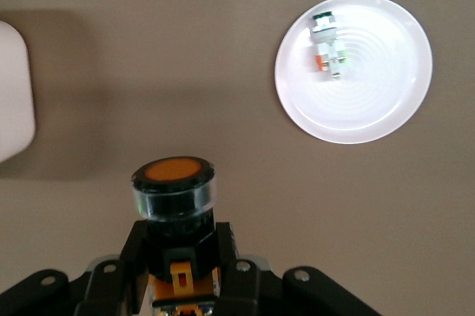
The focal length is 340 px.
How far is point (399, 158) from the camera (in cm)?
44.0
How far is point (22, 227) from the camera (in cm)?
54.6
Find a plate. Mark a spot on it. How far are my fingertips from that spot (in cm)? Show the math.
Where the fingertips would meet: at (183, 239), depth ≈ 16.4 cm
Plate: at (379, 89), depth ≈ 42.6 cm
Forward = object depth - fingertip depth = 42.6 - 16.4 = 26.2 cm
Right of the fingertips ≈ 23.4 cm
Down from the fingertips ≈ -9.4 cm
Straight-line distance = √(forward² + right² + down²) = √(26.2² + 23.4² + (-9.4)²) = 36.4 cm
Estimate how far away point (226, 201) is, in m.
0.49
